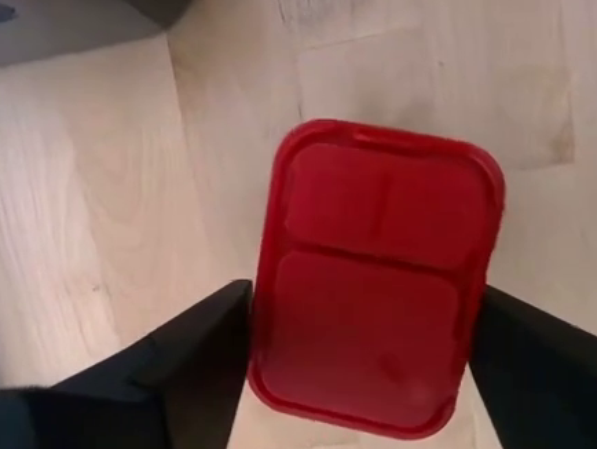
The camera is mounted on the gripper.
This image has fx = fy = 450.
(1) State the lateral offset of the red box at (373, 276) with respect to the gripper tips. [cm] Digits only. Positive means right.
Solution: 0.1
(2) wrist view, how much up or down to line the jaws with the red box? [cm] Digits only. Positive means up.
Solution: 1.5
